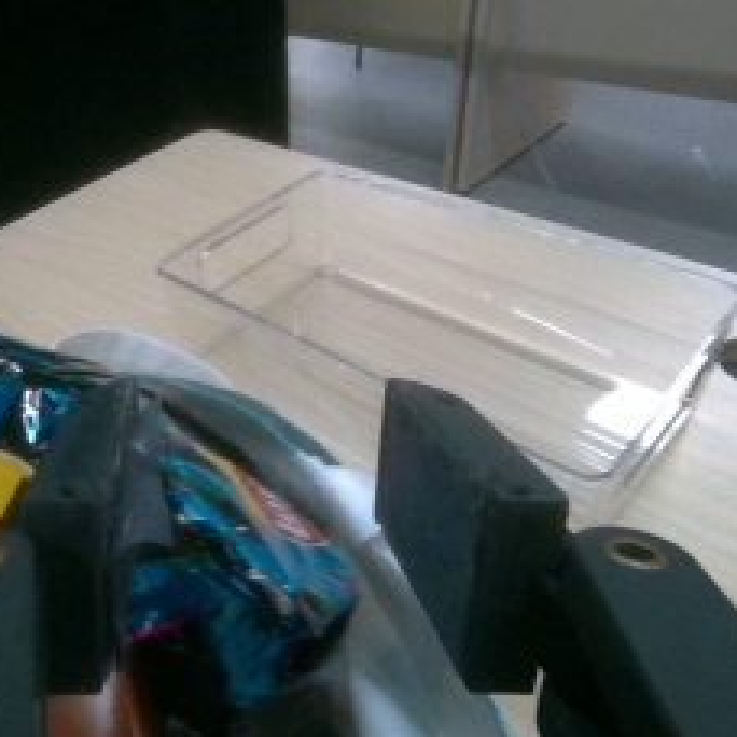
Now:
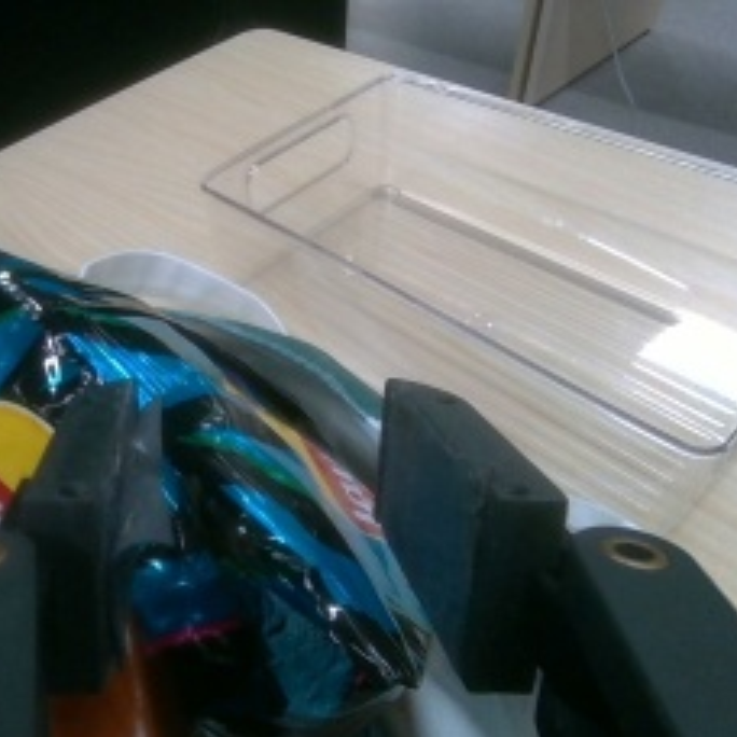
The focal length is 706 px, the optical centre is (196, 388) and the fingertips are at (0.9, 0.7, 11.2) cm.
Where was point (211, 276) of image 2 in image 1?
[170, 349]
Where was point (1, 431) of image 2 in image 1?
out of view
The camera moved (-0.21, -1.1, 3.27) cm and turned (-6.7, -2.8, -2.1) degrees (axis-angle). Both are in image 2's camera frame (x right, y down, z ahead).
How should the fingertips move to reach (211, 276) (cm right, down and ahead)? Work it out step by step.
Same point in image 1: (170, 349)
Lens distortion: small
Without the rotation = (170, 349) rotated by (6.7, 2.8, 2.1) degrees = (207, 265)
Disparity in y = 265 - 276 = -11 px
Pixels from centre = 265 - 388 = -123 px
Depth = (focal length * move down - pixels from centre * move ahead) / disparity = (706 * (-1.1) - (-123) * 3.27) / (-11) = (-776.6 - (-402.21)) / (-11) = -374.39 / (-11) = 34.0 cm
Right of the camera = (x - centre x) * depth / focal length = (211 - 196) * 34.0 / 706 = 0.7 cm
Down from the camera = (y - centre y) * depth / focal length = (276 - 388) * 34.0 / 706 = -5.4 cm
From the fingertips = (right, down, depth) - fingertips = (0.7, -5.4, 34.0) - (0.9, 0.7, 11.2) = (-0.2, -6.1, 22.8) cm
Would closing now pinch that exact spot? no
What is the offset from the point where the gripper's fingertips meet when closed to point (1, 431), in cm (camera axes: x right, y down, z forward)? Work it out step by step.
Same point in image 1: out of view, so can't triangulate
Depth ~ 13.5 cm
Right of the camera = (x - centre x) * depth / focal length = (1 - 196) * 13.5 / 706 = -3.7 cm
Down from the camera = (y - centre y) * depth / focal length = (431 - 388) * 13.5 / 706 = 0.8 cm
From the fingertips = (right, down, depth) - fingertips = (-3.7, 0.8, 13.5) - (0.9, 0.7, 11.2) = (-4.6, 0.1, 2.3) cm
Would closing now pinch that exact spot? no
